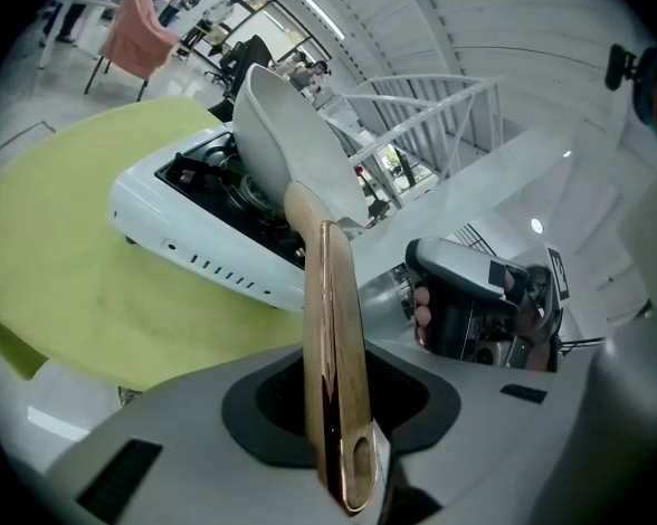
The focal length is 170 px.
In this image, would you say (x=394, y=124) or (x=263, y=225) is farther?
(x=394, y=124)

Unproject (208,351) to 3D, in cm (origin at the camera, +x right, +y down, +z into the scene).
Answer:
(-13.1, 9.7, 15.2)

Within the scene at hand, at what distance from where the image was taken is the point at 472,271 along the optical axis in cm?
9.3

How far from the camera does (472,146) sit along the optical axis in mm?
940

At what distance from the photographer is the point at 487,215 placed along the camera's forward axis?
15.784ft

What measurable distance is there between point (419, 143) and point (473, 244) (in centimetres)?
612.1

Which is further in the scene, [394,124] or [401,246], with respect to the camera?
[394,124]

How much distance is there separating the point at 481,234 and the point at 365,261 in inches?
262.99

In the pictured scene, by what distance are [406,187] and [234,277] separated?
7.731 metres

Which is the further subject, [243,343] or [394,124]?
[394,124]

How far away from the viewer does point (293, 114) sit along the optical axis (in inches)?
10.41

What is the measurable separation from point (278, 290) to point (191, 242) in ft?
0.358

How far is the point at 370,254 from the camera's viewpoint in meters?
1.054

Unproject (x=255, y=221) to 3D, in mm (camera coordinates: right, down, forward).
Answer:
(-92, -51, 201)

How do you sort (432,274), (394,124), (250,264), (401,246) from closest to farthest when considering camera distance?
(432,274)
(250,264)
(401,246)
(394,124)

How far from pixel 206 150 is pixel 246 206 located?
10.3 cm

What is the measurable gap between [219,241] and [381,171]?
1.004 metres

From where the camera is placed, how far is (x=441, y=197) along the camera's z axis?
84.7 centimetres

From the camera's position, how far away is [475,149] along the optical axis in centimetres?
92.1

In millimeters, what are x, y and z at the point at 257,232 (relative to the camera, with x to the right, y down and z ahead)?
(-87, -36, 199)

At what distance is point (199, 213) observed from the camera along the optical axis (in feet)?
0.430

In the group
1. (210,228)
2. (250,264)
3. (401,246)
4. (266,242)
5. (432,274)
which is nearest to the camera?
(432,274)

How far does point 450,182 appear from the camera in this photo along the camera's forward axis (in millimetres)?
830
